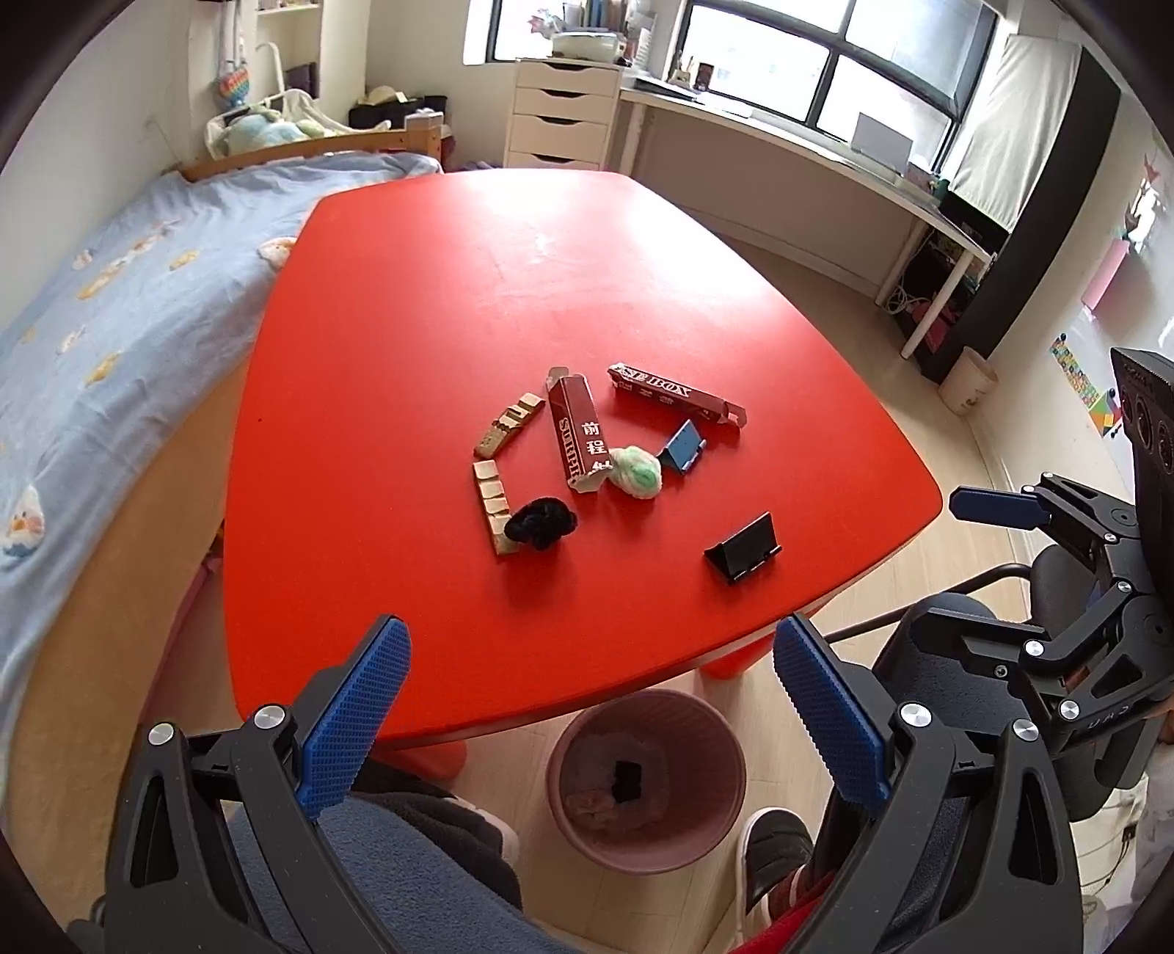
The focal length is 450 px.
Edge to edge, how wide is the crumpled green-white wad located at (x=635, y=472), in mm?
Roughly 27 mm.

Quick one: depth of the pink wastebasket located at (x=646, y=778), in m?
Estimated at 0.538 m.

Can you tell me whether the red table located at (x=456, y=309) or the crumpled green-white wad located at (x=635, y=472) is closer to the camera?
The crumpled green-white wad is the nearer one.

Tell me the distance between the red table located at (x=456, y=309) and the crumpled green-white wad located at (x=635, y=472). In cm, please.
Straight line: 21.3 cm.

